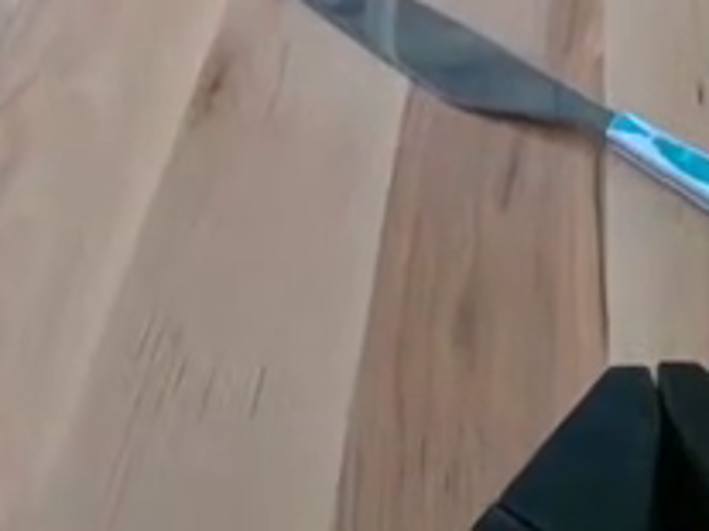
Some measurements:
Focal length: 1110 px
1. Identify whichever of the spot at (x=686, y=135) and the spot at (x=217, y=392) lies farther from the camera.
spot at (x=686, y=135)
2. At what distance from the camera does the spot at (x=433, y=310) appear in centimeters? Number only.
20.6
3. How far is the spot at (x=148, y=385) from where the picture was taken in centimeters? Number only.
19.6
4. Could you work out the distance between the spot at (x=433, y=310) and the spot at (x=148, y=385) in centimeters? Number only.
5.1
